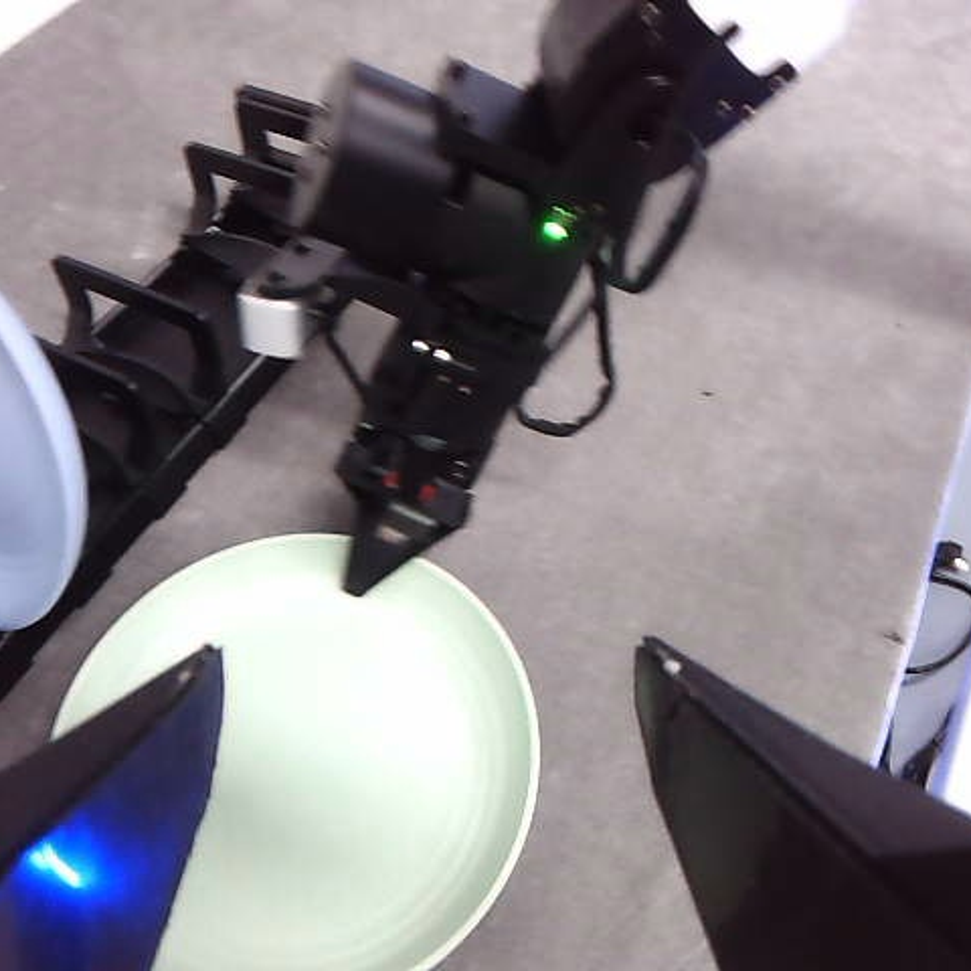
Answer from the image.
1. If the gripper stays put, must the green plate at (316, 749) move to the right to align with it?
Yep.
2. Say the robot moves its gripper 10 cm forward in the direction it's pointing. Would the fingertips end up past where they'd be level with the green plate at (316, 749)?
Nope.
